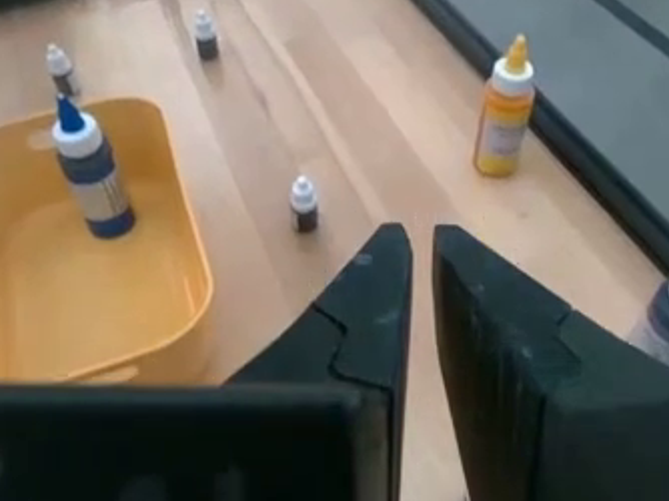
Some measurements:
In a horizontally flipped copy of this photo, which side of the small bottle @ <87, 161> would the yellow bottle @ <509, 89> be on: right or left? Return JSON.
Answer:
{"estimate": "left"}
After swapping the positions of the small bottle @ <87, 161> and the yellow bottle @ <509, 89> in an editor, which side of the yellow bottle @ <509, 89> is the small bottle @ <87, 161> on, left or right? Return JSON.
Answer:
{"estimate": "right"}
